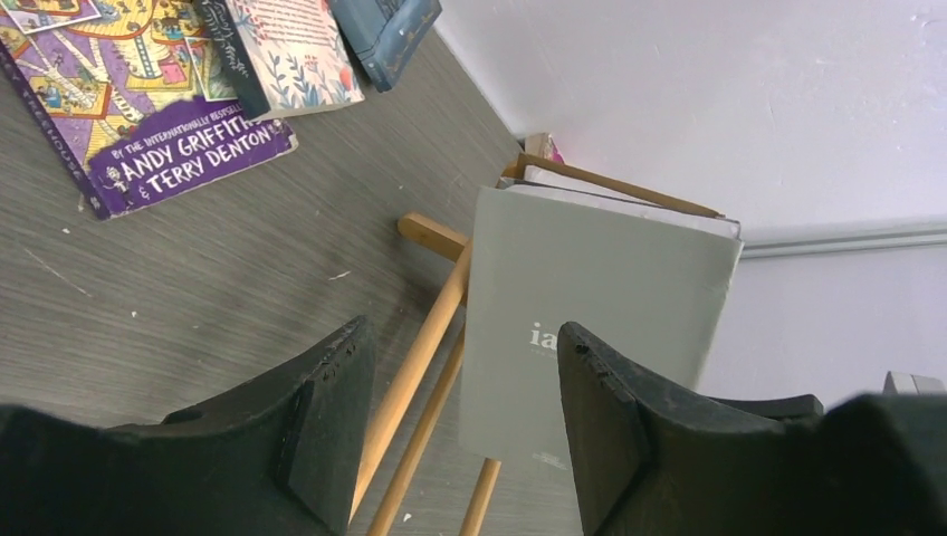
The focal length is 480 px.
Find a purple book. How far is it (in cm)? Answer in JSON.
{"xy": [109, 67], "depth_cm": 25.7}
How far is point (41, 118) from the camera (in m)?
0.241
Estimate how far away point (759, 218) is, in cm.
83.4
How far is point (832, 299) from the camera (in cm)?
82.2
